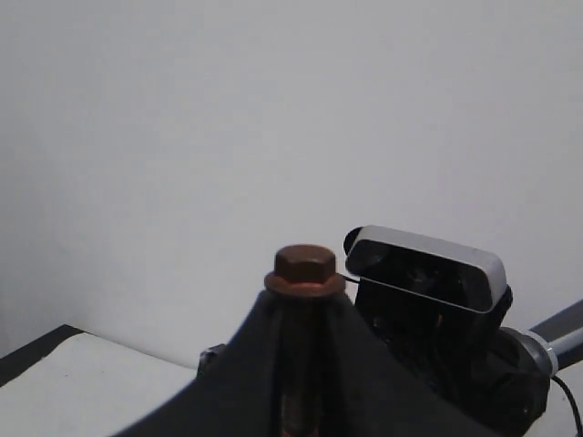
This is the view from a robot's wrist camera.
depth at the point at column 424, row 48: 21.6 inches.
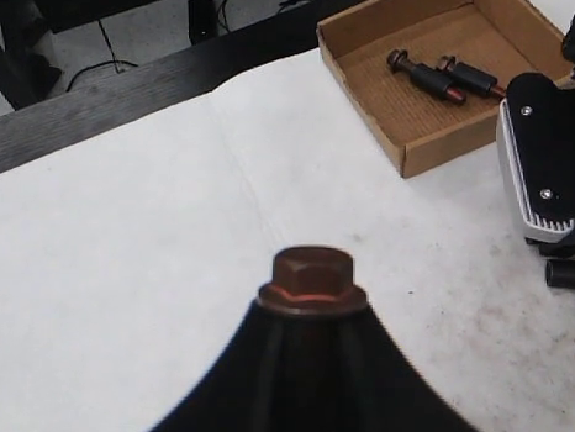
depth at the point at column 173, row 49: 62.6 inches.
